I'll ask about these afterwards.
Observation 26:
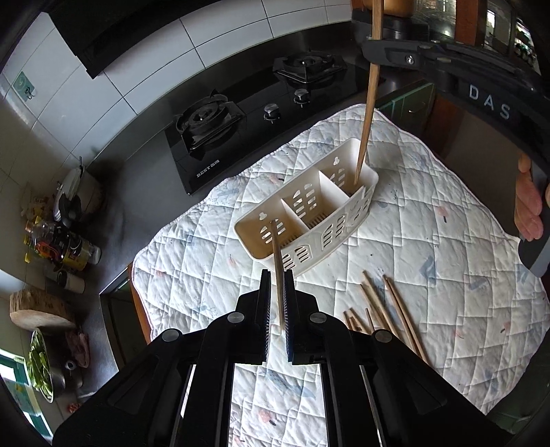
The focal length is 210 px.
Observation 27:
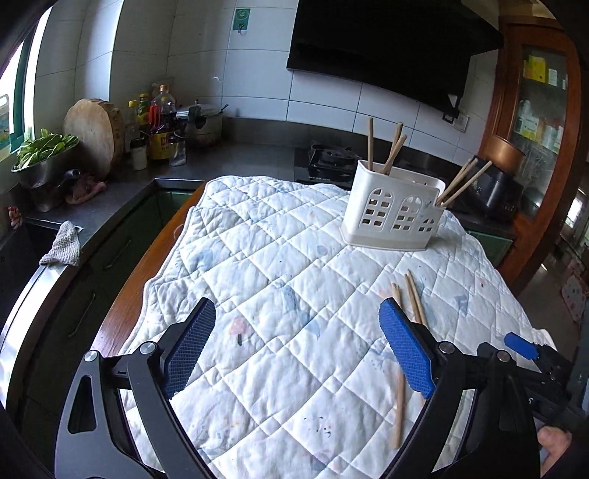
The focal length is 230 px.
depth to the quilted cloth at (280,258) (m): 0.354
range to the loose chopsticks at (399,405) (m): 0.176
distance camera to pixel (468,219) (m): 0.705
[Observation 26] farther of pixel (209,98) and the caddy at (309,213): pixel (209,98)
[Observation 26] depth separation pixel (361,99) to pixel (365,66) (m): 0.083
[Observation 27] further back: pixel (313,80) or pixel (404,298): pixel (313,80)
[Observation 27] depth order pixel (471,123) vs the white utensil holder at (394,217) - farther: pixel (471,123)
